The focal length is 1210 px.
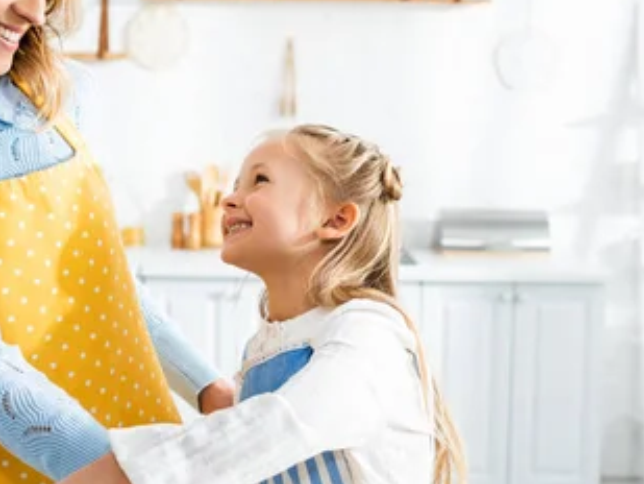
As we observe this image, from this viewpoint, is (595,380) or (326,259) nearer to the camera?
(326,259)

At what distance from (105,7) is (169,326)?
2.83m

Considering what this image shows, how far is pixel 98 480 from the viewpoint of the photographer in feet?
3.52

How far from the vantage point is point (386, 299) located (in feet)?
4.52

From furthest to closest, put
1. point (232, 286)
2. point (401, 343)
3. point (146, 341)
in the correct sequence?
point (232, 286), point (146, 341), point (401, 343)

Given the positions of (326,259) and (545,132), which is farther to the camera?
(545,132)

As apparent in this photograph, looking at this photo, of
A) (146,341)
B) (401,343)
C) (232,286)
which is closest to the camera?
(401,343)

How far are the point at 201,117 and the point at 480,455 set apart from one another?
153cm

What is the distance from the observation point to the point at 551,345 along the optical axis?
12.7ft

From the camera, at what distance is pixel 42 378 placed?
120cm

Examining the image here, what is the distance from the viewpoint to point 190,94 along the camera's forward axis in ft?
14.2

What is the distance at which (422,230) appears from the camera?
438cm

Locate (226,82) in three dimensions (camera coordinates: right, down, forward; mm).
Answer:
(-343, -569, 4318)

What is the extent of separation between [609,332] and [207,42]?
1781mm

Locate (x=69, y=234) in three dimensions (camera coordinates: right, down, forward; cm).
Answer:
(-30, -1, 143)

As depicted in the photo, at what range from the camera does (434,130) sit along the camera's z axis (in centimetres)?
434

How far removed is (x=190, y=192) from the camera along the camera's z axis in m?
4.30

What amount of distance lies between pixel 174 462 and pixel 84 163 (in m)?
0.55

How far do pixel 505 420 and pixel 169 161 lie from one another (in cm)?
148

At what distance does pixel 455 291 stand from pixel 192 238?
95 cm

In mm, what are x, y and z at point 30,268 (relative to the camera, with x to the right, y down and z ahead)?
(-334, 30, 1371)

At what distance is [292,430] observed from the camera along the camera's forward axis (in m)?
1.12

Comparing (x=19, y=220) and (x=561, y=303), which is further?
(x=561, y=303)
